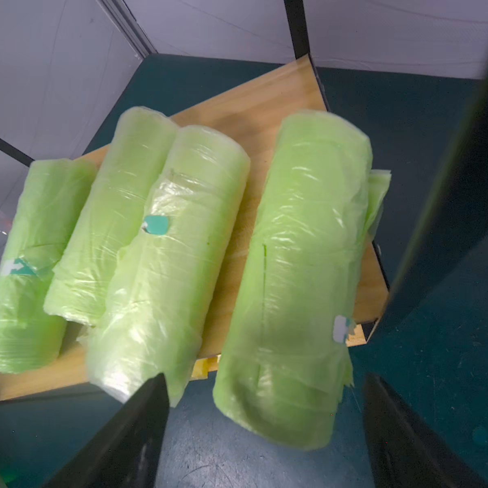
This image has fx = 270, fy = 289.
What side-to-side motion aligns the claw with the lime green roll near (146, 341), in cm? 5 centimeters left
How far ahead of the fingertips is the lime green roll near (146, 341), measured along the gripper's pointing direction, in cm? approximately 3 centimeters
